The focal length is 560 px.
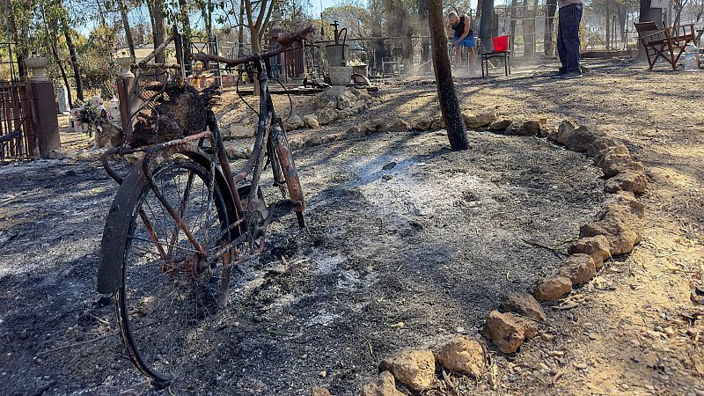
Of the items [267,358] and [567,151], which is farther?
[567,151]

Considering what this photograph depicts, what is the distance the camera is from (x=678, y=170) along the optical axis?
440 cm

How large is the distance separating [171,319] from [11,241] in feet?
7.69

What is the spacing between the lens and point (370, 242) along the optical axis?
3.65 meters

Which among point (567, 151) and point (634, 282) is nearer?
point (634, 282)

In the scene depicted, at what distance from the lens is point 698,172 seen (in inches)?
170

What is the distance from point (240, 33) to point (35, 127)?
18.5 m

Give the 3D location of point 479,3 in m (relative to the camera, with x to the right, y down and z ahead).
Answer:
(7.05, -10.81, 31.09)

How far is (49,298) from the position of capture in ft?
10.5

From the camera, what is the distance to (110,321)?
2.89 meters

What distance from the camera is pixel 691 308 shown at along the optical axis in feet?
8.35

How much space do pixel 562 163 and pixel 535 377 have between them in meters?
3.02

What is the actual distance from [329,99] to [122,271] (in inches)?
319

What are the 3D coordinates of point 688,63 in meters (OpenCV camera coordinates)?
(7.42, -2.96, 12.37)

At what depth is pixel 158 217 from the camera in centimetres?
293

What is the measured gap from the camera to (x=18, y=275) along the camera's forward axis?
3.56 m

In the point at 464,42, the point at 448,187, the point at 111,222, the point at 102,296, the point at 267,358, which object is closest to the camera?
the point at 111,222

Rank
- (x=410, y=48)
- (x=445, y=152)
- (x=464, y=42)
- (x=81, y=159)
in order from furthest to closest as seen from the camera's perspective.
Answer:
(x=410, y=48) → (x=464, y=42) → (x=81, y=159) → (x=445, y=152)

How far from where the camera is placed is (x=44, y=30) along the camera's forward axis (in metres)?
16.9

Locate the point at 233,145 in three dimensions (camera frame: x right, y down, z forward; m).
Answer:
(-1.59, -0.70, 7.53)

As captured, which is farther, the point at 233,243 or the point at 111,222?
the point at 233,243

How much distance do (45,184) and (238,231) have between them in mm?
4362

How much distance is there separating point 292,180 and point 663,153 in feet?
11.0
